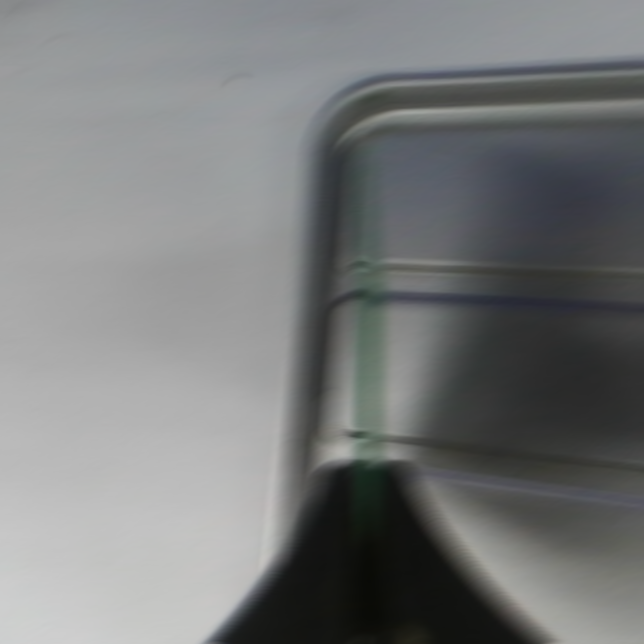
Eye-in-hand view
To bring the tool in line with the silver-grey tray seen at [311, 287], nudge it left.
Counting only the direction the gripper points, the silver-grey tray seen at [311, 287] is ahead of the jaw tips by 0.081m.
